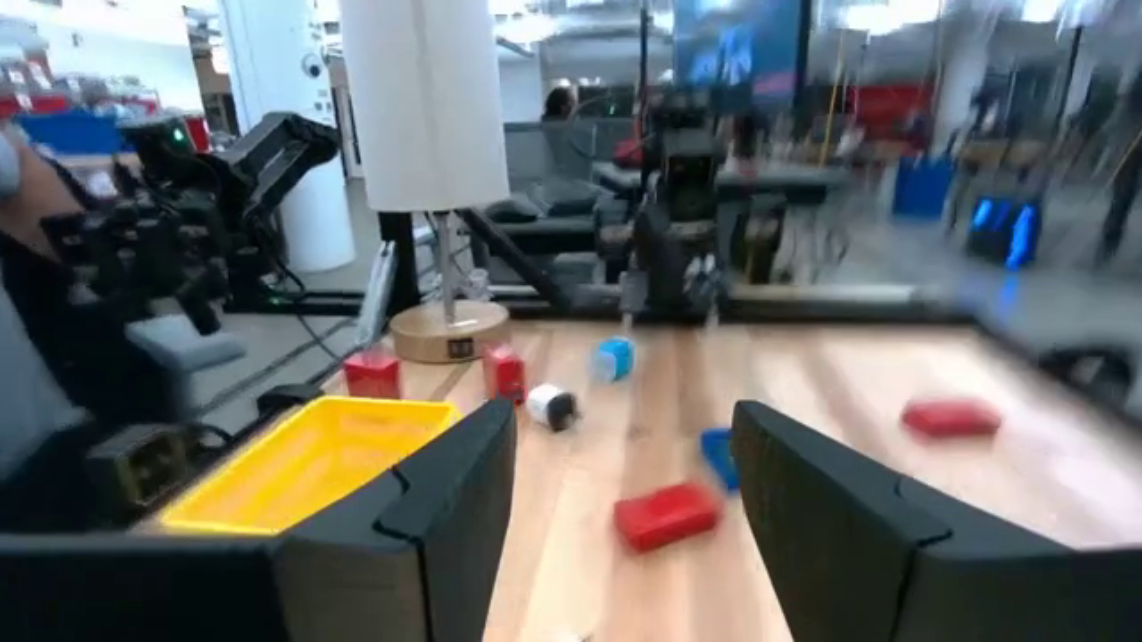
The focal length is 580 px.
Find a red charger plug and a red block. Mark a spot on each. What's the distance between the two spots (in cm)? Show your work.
Red charger plug: at (509, 380), depth ~ 53.9 cm
Red block: at (671, 514), depth ~ 36.7 cm
Offset across the image ~ 13.9 cm
Depth offset = 53.9 - 36.7 = 17.2 cm
Straight-line distance = sqrt(offset across the image**2 + depth offset**2) = sqrt(13.9**2 + 17.2**2) = 22.1 cm
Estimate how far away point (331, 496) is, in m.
0.42
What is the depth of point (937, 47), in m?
3.55
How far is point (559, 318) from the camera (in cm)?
78.7
